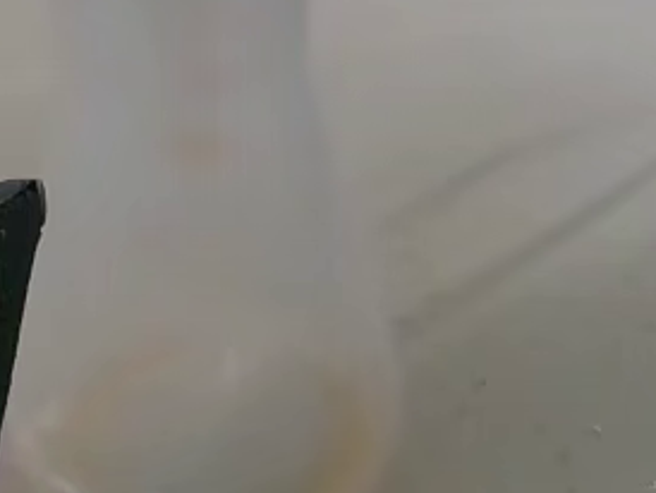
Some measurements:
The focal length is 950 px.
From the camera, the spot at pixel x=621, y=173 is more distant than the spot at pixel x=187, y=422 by 3.8 inches.
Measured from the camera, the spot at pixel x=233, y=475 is 7.9 inches away.
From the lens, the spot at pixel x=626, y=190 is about 11.7 inches away.
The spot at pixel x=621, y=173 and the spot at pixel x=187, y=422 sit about 6.7 inches from each other.
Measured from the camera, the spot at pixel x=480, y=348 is 9.3 inches away.
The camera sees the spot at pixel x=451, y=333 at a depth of 9.4 inches.
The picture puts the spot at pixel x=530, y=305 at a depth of 9.8 inches.
